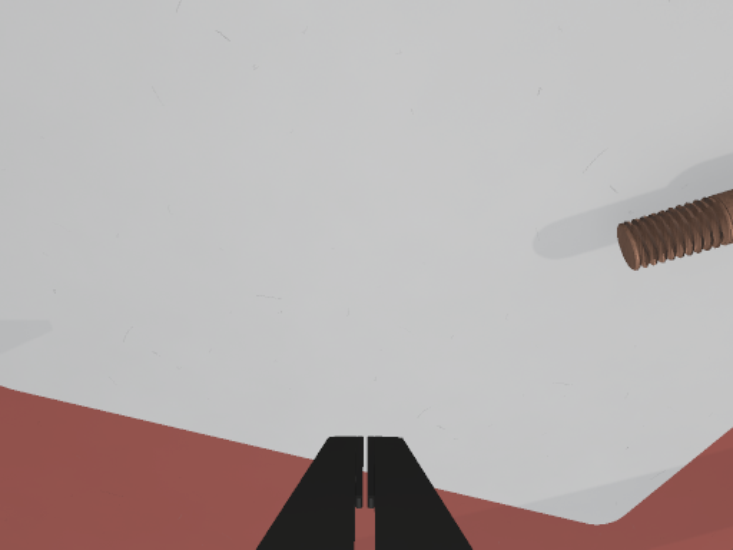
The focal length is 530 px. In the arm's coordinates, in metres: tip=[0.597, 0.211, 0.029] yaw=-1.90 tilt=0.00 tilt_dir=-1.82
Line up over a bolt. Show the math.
Bolt: pixel (677, 231)
Spot straight below the gripper: (366, 239)
Offset right in the image: about 0.115 m
Offset up in the image: about 0.017 m
Image right, in the arm's axes = (cos(yaw), sin(yaw)) = (cos(-1.90), sin(-1.90)) = (-0.323, -0.946)
Image up, in the arm's axes = (-sin(yaw), cos(yaw)) = (0.946, -0.323)
Move = offset right * image right + offset up * image up = 0.115 * (-0.323, -0.946) + 0.017 * (0.946, -0.323) = (-0.021, -0.114) m
Goal = tip + move = (0.597, 0.211) + (-0.021, -0.114) = (0.576, 0.097) m
Length of the move = sqrt((-0.021)^2 + (-0.114)^2) = 0.116 m
Lined up to begin with (within 0.02 m)? 0.116 >= 0.02, so no
